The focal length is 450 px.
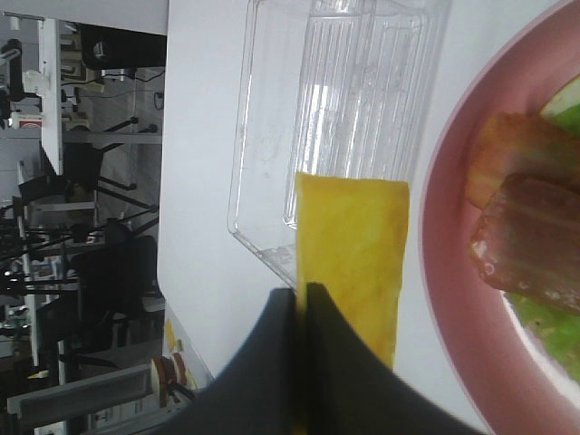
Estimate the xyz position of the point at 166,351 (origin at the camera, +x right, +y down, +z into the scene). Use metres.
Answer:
(-0.440, 0.530, 1.610)

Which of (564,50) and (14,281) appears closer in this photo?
(564,50)

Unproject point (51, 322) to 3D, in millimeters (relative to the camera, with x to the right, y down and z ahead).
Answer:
(-1474, 745, 2816)

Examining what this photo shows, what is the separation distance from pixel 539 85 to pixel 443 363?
15.5cm

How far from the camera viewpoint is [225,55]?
0.47 metres

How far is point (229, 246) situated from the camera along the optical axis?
1.634 feet

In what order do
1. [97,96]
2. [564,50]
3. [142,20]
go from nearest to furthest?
[564,50], [142,20], [97,96]

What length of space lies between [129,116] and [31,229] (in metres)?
1.83

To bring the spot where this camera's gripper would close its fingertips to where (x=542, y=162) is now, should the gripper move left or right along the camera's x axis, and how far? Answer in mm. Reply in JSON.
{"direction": "right", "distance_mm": 95}

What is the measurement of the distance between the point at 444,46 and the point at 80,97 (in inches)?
212.47

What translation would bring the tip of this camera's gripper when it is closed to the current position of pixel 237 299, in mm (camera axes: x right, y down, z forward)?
(-58, 75, 370)

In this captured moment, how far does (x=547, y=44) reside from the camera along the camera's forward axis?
17.8 centimetres

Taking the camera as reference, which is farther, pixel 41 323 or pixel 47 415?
pixel 41 323

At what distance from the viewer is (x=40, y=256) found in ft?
13.68

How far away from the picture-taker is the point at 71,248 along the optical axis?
4.41 meters

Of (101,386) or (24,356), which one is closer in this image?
(101,386)

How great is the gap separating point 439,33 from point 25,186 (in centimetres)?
371.5

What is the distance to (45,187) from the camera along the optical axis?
3.04 m

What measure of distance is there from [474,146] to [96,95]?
15.602ft

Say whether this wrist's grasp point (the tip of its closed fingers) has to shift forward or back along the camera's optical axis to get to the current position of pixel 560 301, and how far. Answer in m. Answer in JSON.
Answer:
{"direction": "forward", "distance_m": 0.050}

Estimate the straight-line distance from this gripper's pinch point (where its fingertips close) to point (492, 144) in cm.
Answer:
12.5

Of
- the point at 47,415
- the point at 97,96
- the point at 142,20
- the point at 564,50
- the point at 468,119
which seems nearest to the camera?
the point at 564,50

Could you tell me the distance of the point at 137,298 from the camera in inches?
97.44

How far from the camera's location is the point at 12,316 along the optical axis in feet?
11.79

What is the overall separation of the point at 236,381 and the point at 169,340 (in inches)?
63.05

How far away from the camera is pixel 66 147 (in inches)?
106.89

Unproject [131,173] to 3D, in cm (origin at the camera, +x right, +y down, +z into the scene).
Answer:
(-135.4, -23.4, 387.3)
